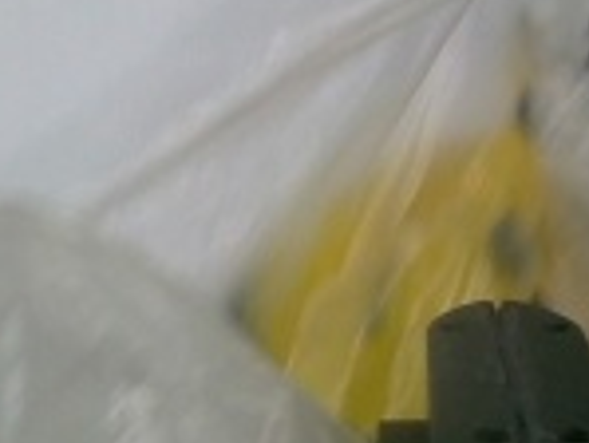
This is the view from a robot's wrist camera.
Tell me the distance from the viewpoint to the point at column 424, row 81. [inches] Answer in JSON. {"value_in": 9.8}
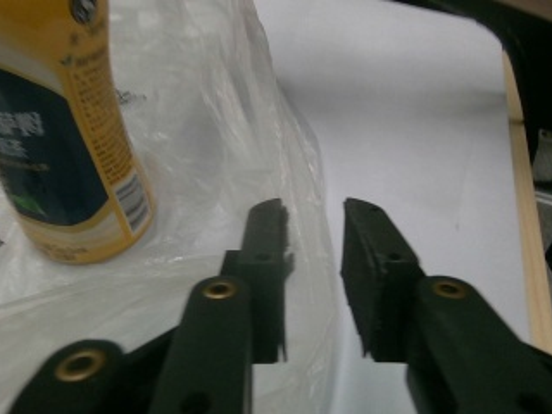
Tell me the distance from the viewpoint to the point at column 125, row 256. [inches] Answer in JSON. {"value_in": 7.2}
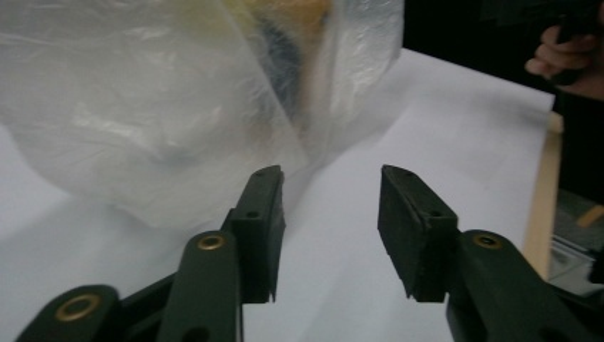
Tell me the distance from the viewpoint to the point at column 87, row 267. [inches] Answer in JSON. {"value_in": 7.0}
